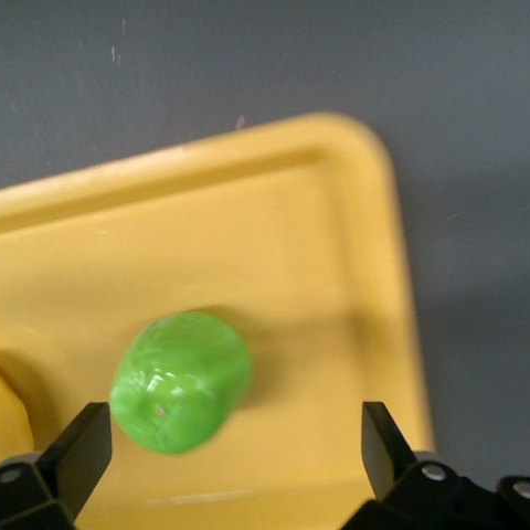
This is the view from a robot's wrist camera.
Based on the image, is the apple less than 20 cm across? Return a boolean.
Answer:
True
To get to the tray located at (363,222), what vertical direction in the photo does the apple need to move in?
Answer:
Up.
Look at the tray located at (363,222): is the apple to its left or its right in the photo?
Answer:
Left.
